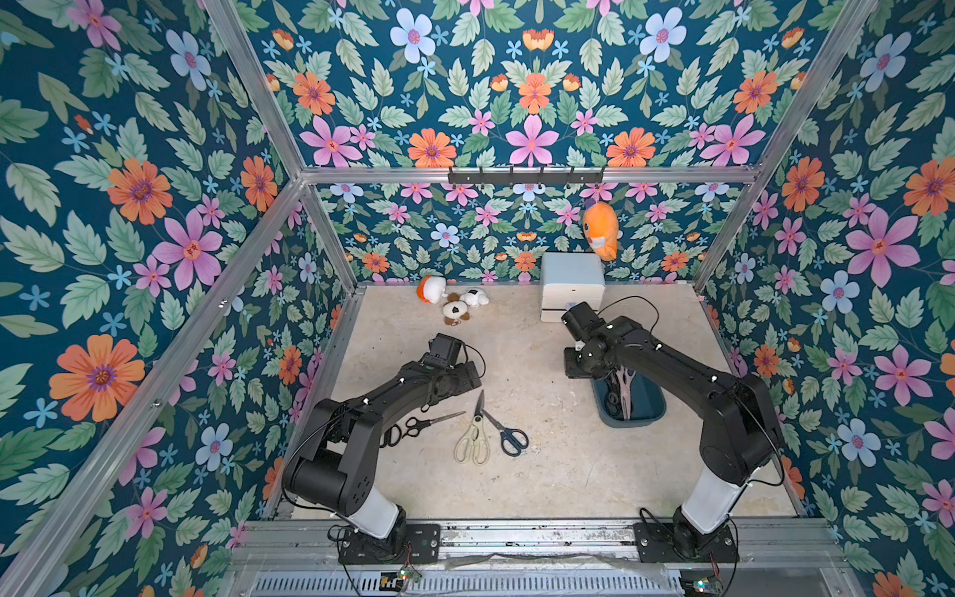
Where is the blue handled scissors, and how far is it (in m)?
(513, 441), 0.892 m
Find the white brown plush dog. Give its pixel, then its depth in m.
(455, 310), 1.113 m
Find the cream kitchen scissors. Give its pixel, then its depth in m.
(474, 447), 0.878 m
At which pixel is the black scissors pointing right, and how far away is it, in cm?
(413, 425), 91.7 cm
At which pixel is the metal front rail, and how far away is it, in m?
(282, 557), 0.740 m
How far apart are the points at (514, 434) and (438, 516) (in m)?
0.246
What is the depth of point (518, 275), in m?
1.246
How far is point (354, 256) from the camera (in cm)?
118.5
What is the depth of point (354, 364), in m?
1.034
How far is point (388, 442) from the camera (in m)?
0.887
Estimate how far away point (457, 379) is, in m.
0.839
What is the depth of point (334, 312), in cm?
119.0
